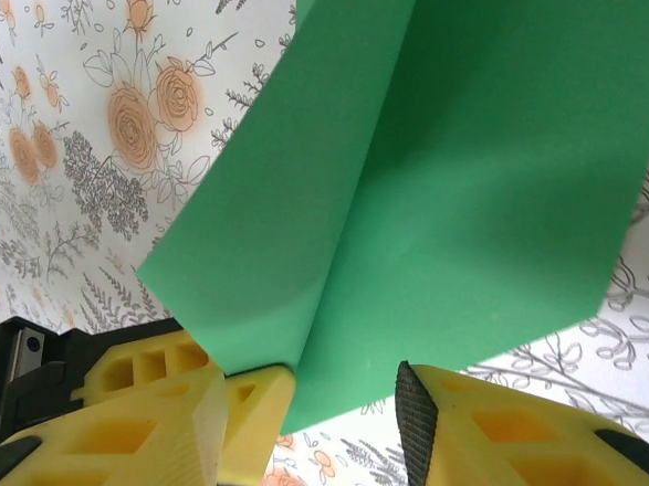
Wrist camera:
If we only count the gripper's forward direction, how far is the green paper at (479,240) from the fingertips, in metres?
0.032 m.
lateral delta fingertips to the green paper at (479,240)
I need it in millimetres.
Right 44 mm.
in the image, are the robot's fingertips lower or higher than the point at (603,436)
Higher.
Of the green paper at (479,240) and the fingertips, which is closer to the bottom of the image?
The fingertips.
